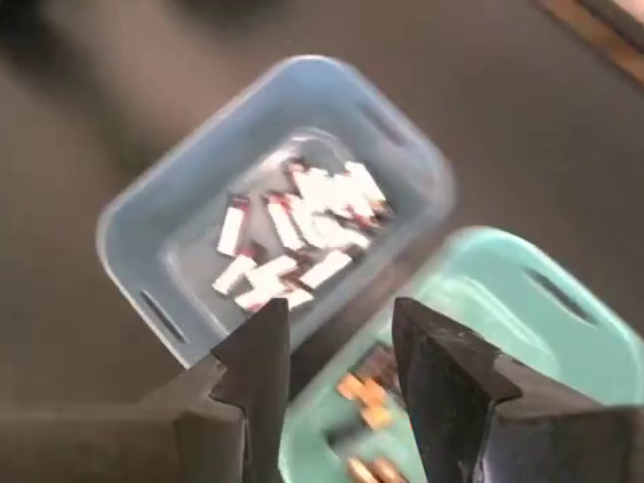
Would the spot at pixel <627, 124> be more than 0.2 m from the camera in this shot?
Yes
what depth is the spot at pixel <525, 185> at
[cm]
~35.2 cm
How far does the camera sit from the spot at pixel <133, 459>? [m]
~0.035 m
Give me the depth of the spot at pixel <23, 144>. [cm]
~34.0 cm
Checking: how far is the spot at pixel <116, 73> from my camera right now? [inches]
~13.8 in
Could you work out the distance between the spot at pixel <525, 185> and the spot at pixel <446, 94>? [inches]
~3.8 in
